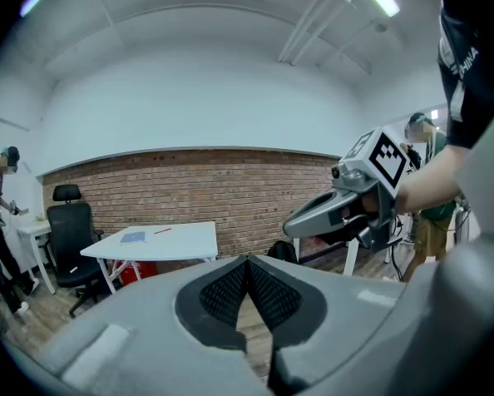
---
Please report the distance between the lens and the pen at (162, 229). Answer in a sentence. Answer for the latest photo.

Seen from the camera, the pen at (162, 229) lies at a depth of 85.6 cm.

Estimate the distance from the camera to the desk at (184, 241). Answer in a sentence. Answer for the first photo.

The camera depth at the desk at (184, 241) is 66.6 cm.

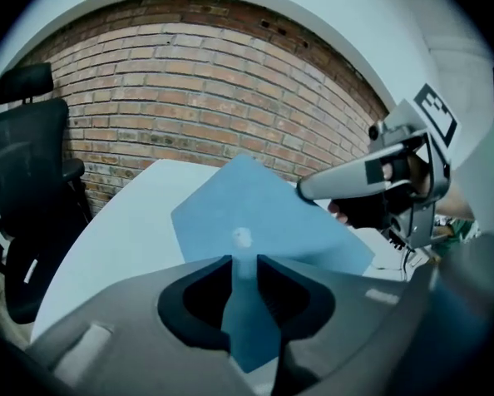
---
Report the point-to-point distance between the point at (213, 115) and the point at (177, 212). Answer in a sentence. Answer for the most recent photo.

The distance of the point at (213, 115) from the point at (177, 212) is about 42.6 cm.

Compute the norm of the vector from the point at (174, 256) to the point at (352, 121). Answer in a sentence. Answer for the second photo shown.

The actual distance between the point at (174, 256) and the point at (352, 121) is close to 94.8 cm.

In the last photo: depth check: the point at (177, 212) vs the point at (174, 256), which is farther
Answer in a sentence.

Ranking the point at (177, 212) and the point at (174, 256) by depth, the farther comes out as the point at (177, 212).

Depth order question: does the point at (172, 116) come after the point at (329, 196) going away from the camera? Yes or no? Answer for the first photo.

Yes.

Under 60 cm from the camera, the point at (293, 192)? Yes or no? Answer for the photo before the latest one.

No.

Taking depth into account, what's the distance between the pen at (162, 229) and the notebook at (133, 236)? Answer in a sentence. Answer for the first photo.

A string stretched from the pen at (162, 229) to the notebook at (133, 236) would measure 22.7 cm.

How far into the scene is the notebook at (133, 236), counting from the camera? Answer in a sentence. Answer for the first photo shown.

In camera coordinates, the notebook at (133, 236) has a depth of 65.4 cm.

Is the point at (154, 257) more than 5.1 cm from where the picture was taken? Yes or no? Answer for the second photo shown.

Yes.

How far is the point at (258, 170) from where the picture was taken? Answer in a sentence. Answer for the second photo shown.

The distance from the camera to the point at (258, 170) is 16.5 cm.

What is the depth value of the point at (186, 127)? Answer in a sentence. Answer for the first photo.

The photo places the point at (186, 127) at a depth of 99.1 cm.

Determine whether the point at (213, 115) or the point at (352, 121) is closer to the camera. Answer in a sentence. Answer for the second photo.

Measured from the camera, the closer of the point at (213, 115) and the point at (352, 121) is the point at (213, 115).

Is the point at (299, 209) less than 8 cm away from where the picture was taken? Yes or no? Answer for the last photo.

No.

